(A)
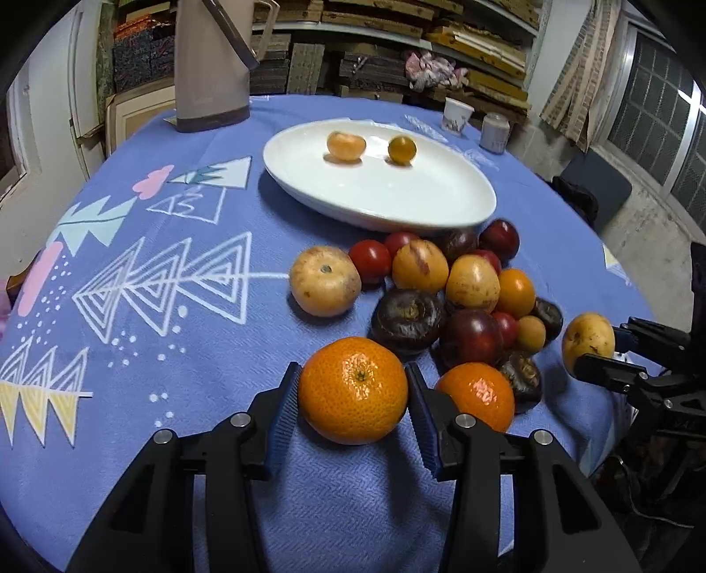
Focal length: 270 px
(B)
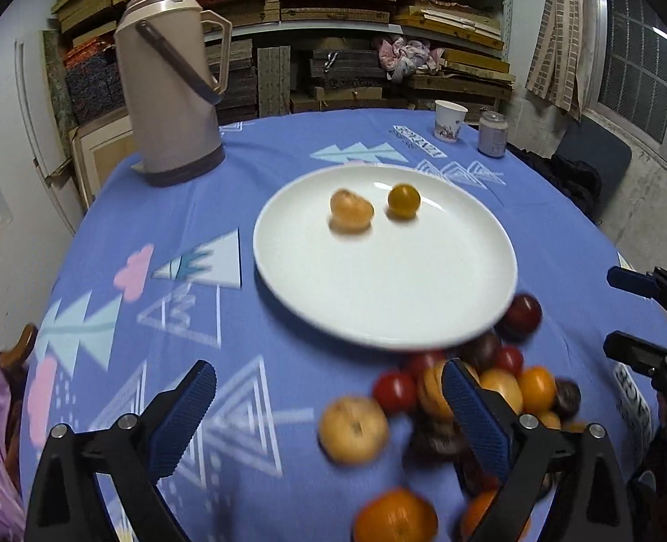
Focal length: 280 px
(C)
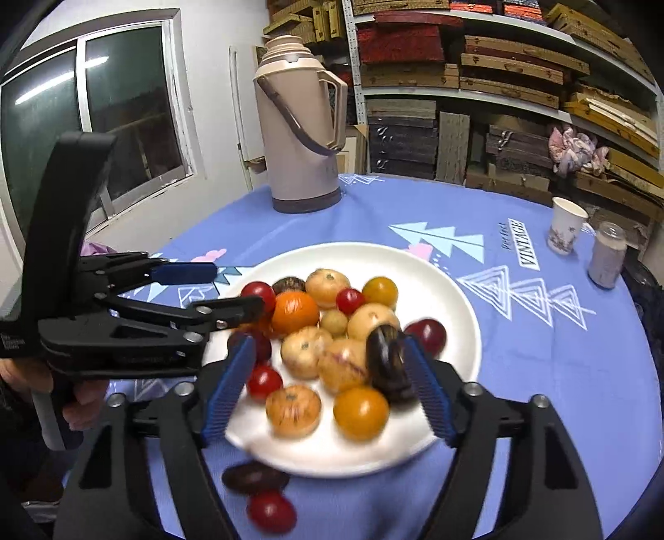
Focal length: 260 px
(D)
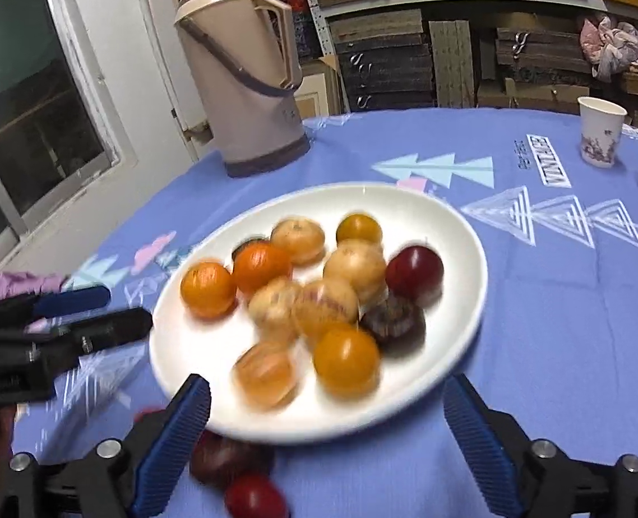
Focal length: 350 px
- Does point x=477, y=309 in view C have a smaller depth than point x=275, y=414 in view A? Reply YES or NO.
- NO
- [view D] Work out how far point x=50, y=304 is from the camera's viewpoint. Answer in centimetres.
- 18.0 centimeters
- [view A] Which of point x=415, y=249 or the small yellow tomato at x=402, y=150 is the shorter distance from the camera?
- Point x=415, y=249
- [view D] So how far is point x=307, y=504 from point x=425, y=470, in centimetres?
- 6.6 centimeters
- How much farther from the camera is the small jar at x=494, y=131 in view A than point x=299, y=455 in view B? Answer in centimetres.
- 31.3 centimeters
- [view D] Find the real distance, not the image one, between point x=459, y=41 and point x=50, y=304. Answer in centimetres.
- 145.2 centimeters
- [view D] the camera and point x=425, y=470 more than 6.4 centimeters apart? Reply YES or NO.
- YES
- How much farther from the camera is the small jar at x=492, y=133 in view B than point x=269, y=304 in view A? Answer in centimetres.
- 29.6 centimeters
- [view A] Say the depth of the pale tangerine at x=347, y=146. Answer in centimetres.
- 27.4 centimeters
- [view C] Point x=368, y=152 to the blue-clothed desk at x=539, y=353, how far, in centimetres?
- 141.2 centimeters
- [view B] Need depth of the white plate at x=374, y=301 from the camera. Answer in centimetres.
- 23.7 centimeters
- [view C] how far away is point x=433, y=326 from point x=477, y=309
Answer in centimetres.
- 10.8 centimeters
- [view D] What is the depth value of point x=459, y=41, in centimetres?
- 107.2 centimeters
